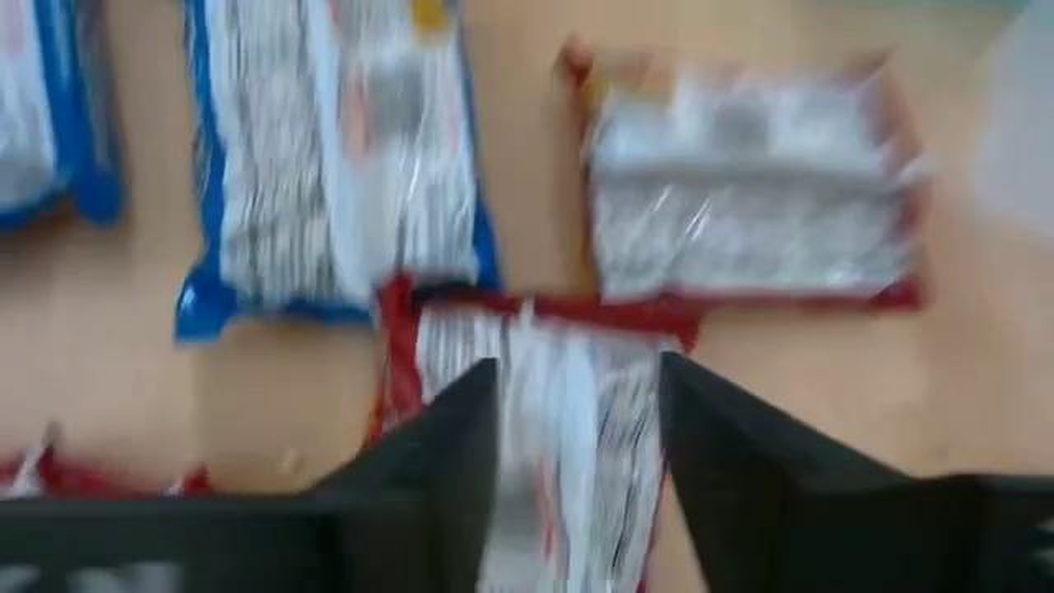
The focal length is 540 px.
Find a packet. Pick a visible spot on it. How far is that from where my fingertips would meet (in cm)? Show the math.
Where the fingertips would meet: pixel (580, 389), depth ≈ 10.9 cm
Packet: pixel (341, 196), depth ≈ 17.9 cm
Forward = object depth − fingertip depth = 17.9 − 10.9 = 7.0 cm
Right of the fingertips ≈ -7.3 cm
Down from the fingertips ≈ -5.3 cm
Distance = √(forward² + right² + down²) = √(7.0² + (-7.3)² + (-5.3)²) = 11.4 cm
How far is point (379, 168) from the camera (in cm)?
18.3
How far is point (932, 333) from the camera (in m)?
0.226
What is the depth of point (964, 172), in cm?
24.9
